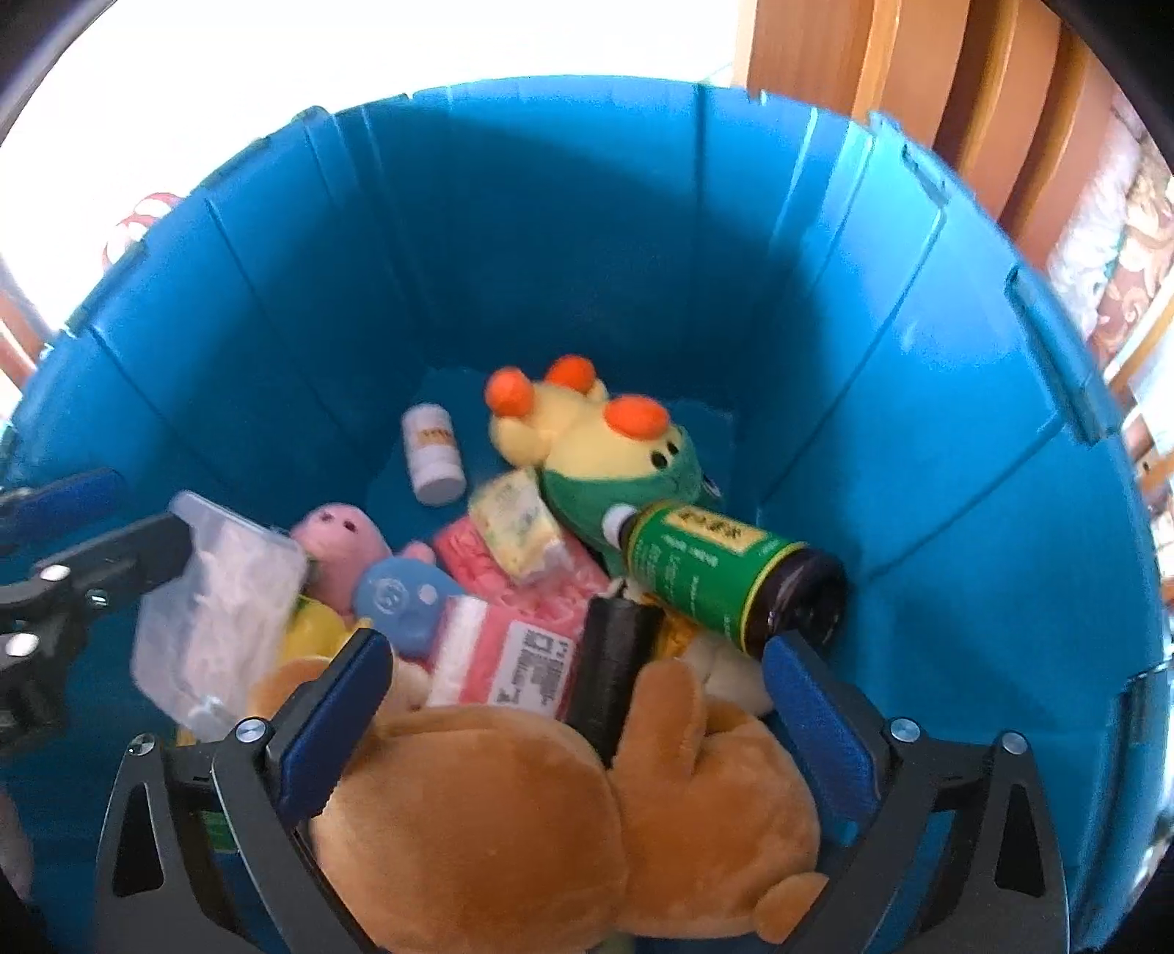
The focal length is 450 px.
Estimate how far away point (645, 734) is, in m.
0.140
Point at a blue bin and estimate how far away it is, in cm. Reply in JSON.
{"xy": [886, 392], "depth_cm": 16.3}
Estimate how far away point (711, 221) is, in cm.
27.1
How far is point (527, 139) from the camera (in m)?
0.238
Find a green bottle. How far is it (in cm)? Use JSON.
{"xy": [752, 584], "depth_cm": 16.6}
